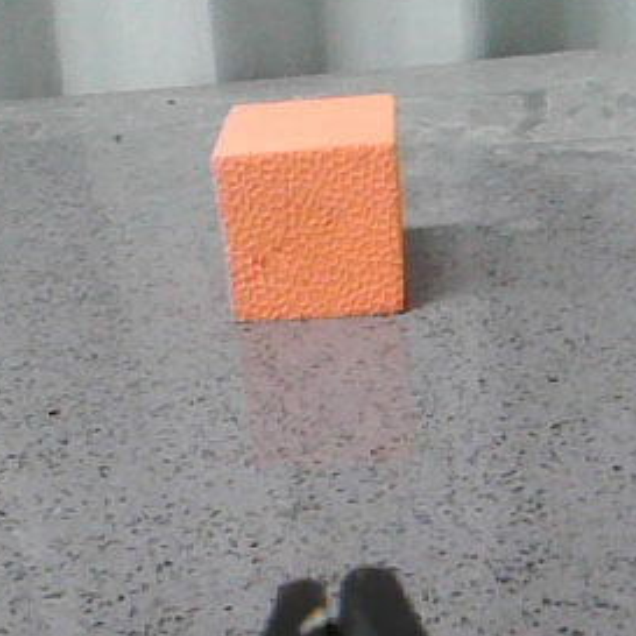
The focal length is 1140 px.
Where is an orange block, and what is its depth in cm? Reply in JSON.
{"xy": [306, 166], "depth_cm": 36.6}
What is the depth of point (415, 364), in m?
0.352
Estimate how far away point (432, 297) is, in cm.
39.8
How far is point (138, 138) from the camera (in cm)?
61.4
